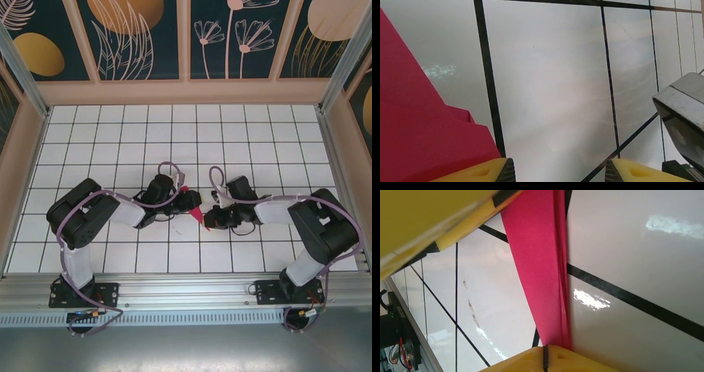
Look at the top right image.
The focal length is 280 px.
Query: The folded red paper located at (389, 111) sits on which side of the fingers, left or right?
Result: left
